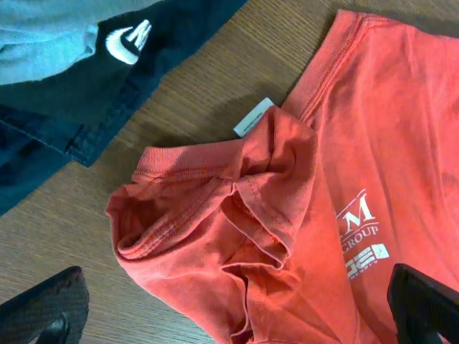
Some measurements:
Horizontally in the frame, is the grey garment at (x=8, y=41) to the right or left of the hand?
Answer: Left
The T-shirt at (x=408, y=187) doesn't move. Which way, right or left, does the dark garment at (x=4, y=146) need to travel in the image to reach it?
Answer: Right
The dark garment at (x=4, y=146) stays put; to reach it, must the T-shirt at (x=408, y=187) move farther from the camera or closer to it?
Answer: Closer
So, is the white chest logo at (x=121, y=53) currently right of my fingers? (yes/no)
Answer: No
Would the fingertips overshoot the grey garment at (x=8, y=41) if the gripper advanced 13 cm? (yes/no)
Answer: Yes
